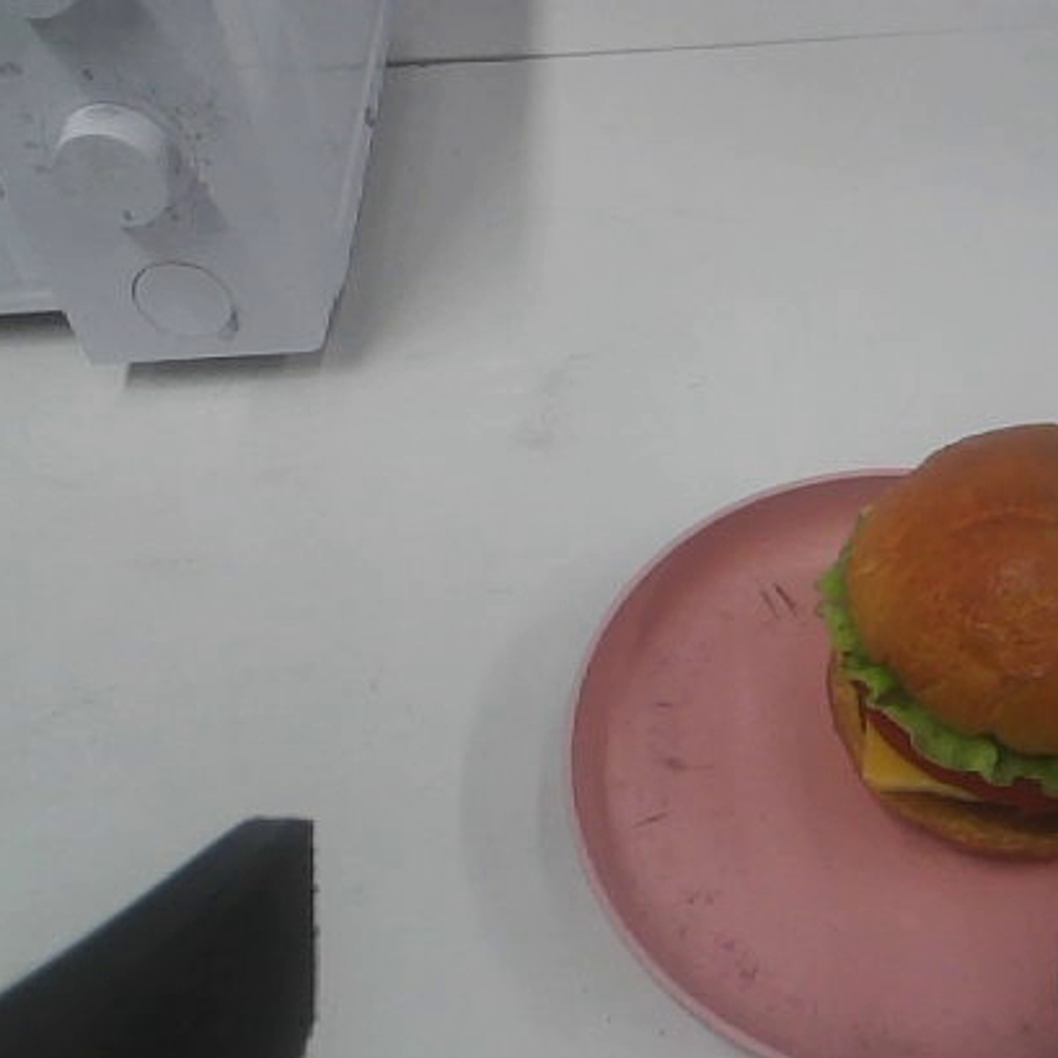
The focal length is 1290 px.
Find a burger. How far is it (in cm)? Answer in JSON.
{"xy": [1046, 624], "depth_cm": 31.9}
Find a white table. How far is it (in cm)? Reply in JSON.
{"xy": [642, 288], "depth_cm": 56.1}
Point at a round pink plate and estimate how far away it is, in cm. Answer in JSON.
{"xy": [720, 826], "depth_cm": 38.3}
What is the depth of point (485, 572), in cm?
45.7
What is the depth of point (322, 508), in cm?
48.1
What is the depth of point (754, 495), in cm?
43.3
